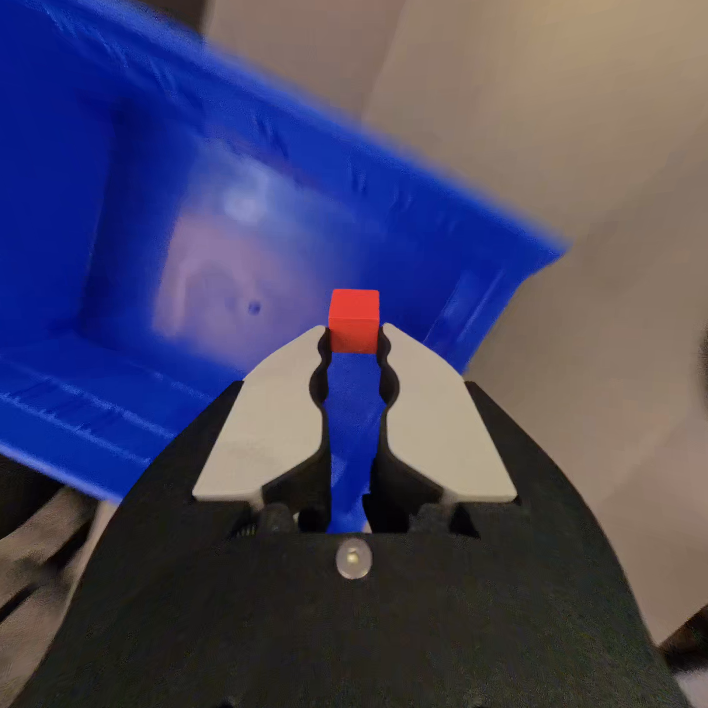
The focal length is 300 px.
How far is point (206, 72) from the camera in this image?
0.113 meters

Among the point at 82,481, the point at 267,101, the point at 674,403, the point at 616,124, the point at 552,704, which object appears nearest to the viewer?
the point at 552,704

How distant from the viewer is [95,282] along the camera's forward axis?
9.39 inches

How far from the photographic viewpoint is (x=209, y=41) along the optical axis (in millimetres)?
189

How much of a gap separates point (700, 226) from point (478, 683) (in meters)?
0.294

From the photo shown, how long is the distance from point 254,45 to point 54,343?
10.18 inches

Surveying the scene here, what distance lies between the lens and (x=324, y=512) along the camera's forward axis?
0.723ft

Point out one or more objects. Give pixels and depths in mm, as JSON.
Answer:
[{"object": "blue box", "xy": [184, 199], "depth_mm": 215}, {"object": "red cube", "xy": [354, 322], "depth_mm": 120}]

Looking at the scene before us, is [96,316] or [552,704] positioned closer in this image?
[552,704]

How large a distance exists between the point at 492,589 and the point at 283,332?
0.214 meters

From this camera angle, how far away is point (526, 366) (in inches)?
9.16

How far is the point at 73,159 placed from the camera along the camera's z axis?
0.192 meters

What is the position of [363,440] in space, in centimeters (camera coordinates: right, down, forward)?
(0.8, 7.4, 25.7)

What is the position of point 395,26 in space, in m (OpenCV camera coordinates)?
(0.025, -0.197, 0.179)

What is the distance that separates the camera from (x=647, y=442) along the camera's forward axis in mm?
242

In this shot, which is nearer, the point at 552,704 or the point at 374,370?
the point at 552,704

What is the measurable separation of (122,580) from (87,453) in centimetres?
17.7

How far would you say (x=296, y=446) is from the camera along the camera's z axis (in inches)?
2.85
